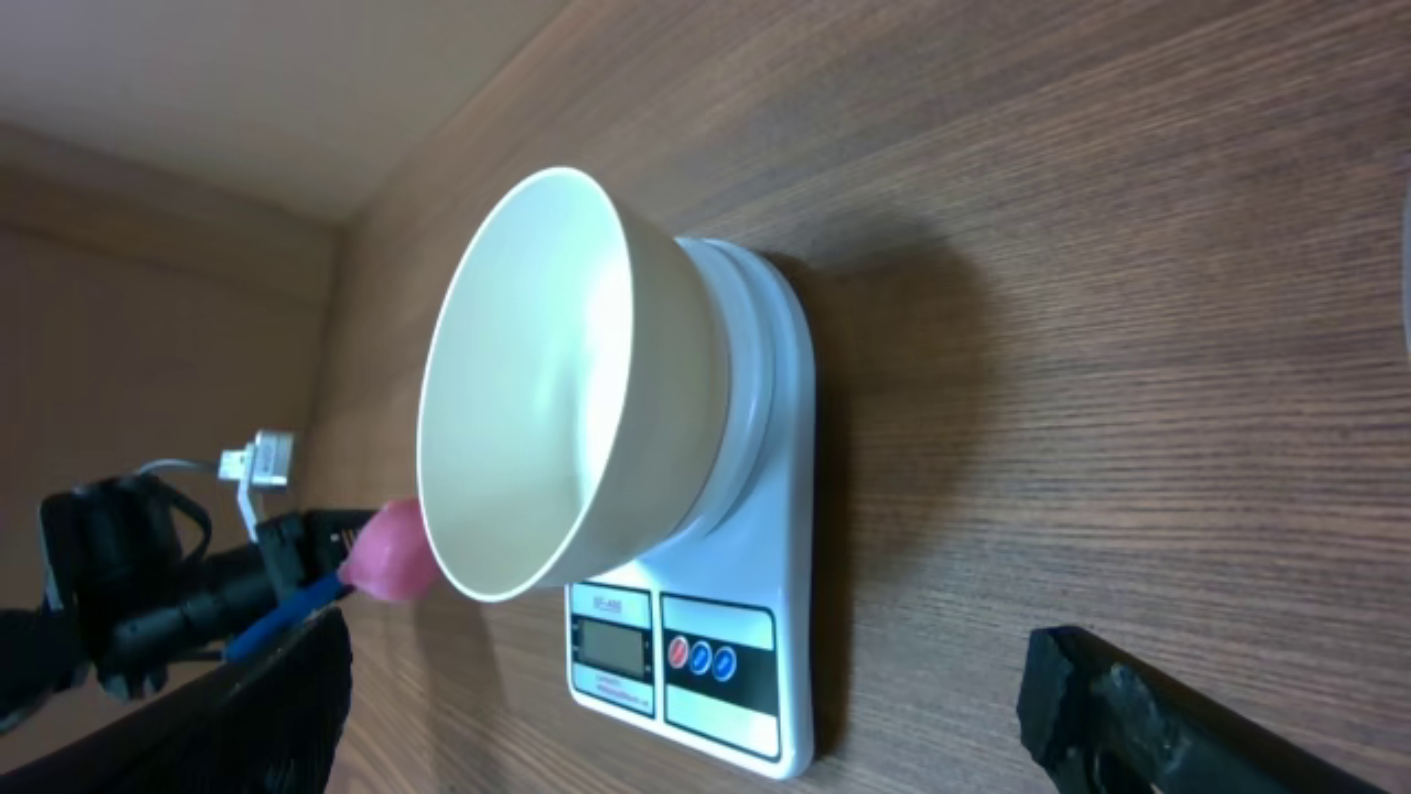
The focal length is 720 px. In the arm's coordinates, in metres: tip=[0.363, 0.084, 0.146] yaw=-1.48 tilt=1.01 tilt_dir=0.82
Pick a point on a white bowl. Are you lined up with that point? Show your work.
White bowl: pixel (569, 422)
Where the gripper would land if lowered straight down: (1110, 620)
Error right in the picture ≈ -0.219 m
Error up in the picture ≈ 0.085 m
Picture right, in the arm's axes = (cos(yaw), sin(yaw)) = (cos(-1.48), sin(-1.48)) = (0.091, -0.996)
Picture up, in the arm's axes = (-sin(yaw), cos(yaw)) = (0.996, 0.091)
Move = error right * picture right + error up * picture up = -0.219 * (0.091, -0.996) + 0.085 * (0.996, 0.091) = (0.065, 0.226) m
Goal = tip + move = (0.363, 0.084) + (0.065, 0.226) = (0.428, 0.310) m
Length of the move = sqrt(0.065^2 + 0.226^2) = 0.235 m
Lined up (within 0.02 m)? 0.235 >= 0.02, so no
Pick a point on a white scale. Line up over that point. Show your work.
White scale: pixel (688, 620)
Where the gripper would land if lowered straight down: (1110, 620)
Error right in the picture ≈ -0.155 m
Error up in the picture ≈ -0.005 m
Picture right, in the arm's axes = (cos(yaw), sin(yaw)) = (cos(-1.48), sin(-1.48)) = (0.091, -0.996)
Picture up, in the arm's axes = (-sin(yaw), cos(yaw)) = (0.996, 0.091)
Move = error right * picture right + error up * picture up = -0.155 * (0.091, -0.996) + (-0.005) * (0.996, 0.091) = (-0.019, 0.154) m
Goal = tip + move = (0.363, 0.084) + (-0.019, 0.154) = (0.344, 0.238) m
Length of the move = sqrt((-0.019)^2 + 0.154^2) = 0.155 m
Lined up before moving (within 0.02 m)? 0.155 >= 0.02, so no
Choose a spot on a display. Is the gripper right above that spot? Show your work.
Display: pixel (609, 649)
Where the gripper would land if lowered straight down: (1110, 620)
Error right in the picture ≈ -0.214 m
Error up in the picture ≈ -0.021 m
Picture right, in the arm's axes = (cos(yaw), sin(yaw)) = (cos(-1.48), sin(-1.48)) = (0.091, -0.996)
Picture up, in the arm's axes = (-sin(yaw), cos(yaw)) = (0.996, 0.091)
Move = error right * picture right + error up * picture up = -0.214 * (0.091, -0.996) + (-0.021) * (0.996, 0.091) = (-0.040, 0.211) m
Goal = tip + move = (0.363, 0.084) + (-0.040, 0.211) = (0.323, 0.295) m
Length of the move = sqrt((-0.040)^2 + 0.211^2) = 0.215 m
Lined up (within 0.02 m)? 0.215 >= 0.02, so no
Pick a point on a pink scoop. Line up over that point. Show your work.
Pink scoop: pixel (389, 570)
Where the gripper would land if lowered straight down: (1110, 620)
Error right in the picture ≈ -0.422 m
Error up in the picture ≈ 0.016 m
Picture right, in the arm's axes = (cos(yaw), sin(yaw)) = (cos(-1.48), sin(-1.48)) = (0.091, -0.996)
Picture up, in the arm's axes = (-sin(yaw), cos(yaw)) = (0.996, 0.091)
Move = error right * picture right + error up * picture up = -0.422 * (0.091, -0.996) + 0.016 * (0.996, 0.091) = (-0.022, 0.422) m
Goal = tip + move = (0.363, 0.084) + (-0.022, 0.422) = (0.341, 0.506) m
Length of the move = sqrt((-0.022)^2 + 0.422^2) = 0.423 m
Lined up before moving (within 0.02 m)? 0.423 >= 0.02, so no
